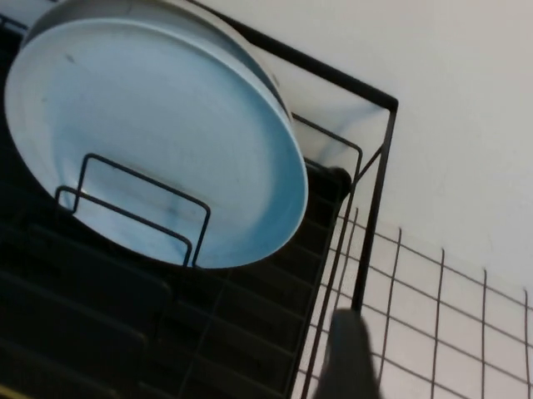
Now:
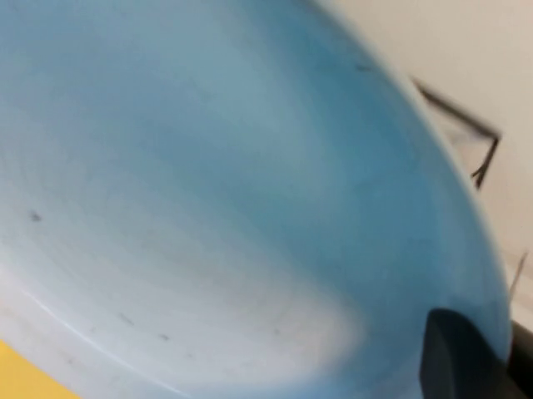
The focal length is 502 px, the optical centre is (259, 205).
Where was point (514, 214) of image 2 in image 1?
[416, 196]
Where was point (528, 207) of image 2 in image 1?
[428, 183]
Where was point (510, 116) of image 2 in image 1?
[390, 80]
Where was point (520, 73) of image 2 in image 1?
[391, 23]
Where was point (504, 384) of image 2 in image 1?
on the gripper
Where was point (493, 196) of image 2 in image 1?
[390, 179]
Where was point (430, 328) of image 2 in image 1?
on the gripper
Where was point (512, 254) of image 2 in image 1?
[423, 241]
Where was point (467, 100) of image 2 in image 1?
[341, 69]
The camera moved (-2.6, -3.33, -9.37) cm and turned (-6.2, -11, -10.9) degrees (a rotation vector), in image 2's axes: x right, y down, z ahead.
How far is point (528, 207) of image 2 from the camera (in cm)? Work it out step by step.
Same point in image 1: (428, 183)
Lens distortion: small
Corrected for the turn = (428, 183) rotated by (6.2, 11, 10.9) degrees = (552, 169)
Parallax in y = 169 − 207 = -38 px
Pixels from centre = 169 − 205 = -36 px
Depth = (focal length × move down − pixels from centre × move ahead) / parallax = (502 × (-3.33) − (-36) × (-9.37)) / (-38) = (-1671.66 − 337.32) / (-38) = -2008.98 / (-38) = 52.9 cm
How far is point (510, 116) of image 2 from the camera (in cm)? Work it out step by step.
Same point in image 1: (390, 80)
Lens distortion: small
Corrected for the turn = (390, 80) rotated by (6.2, 11, 10.9) degrees = (536, 48)
Parallax in y = 48 − 116 = -68 px
Pixels from centre = 48 − 205 = -157 px
Depth = (focal length × move down − pixels from centre × move ahead) / parallax = (502 × (-3.33) − (-157) × (-9.37)) / (-68) = (-1671.66 − 1471.09) / (-68) = -3142.75 / (-68) = 46.2 cm
